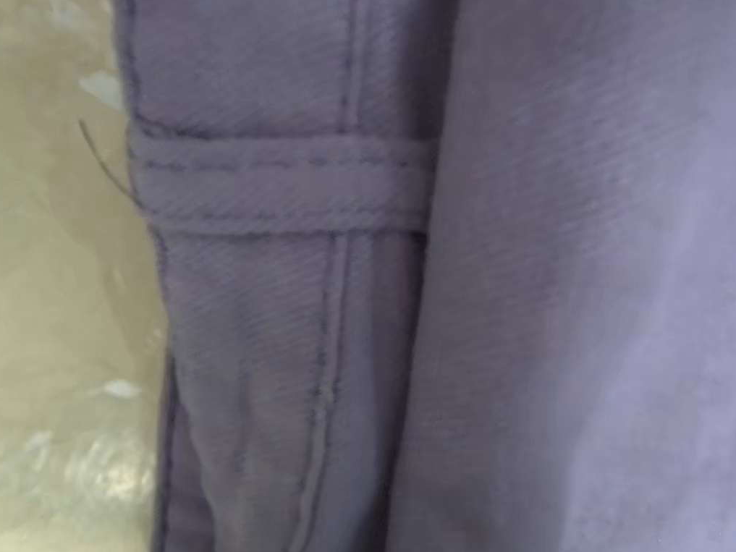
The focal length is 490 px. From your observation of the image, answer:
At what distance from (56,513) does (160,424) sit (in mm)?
27

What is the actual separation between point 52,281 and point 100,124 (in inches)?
1.15

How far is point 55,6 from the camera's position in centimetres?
9.3

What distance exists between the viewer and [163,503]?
0.103 m

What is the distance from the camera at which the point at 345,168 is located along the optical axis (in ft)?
0.244

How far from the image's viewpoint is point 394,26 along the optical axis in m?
0.077

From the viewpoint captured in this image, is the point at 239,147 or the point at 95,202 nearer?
the point at 239,147

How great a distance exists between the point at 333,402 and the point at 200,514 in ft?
0.169

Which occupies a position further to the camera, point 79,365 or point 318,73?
point 79,365

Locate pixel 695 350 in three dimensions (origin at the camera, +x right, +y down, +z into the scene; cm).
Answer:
(5.8, 1.2, 8.2)

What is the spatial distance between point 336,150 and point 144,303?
0.052 meters

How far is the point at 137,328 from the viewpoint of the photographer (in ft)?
0.326

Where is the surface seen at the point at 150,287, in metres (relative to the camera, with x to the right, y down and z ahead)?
(-0.042, 0.003, 0.099)

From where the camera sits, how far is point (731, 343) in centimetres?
8.3

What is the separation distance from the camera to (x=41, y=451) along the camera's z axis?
100mm

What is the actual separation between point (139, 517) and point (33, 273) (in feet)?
0.167

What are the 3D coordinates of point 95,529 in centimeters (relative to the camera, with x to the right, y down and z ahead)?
(-5.7, 5.0, 10.2)

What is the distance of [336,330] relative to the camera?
0.073m

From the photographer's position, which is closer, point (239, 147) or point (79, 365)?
point (239, 147)

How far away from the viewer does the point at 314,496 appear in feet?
0.238
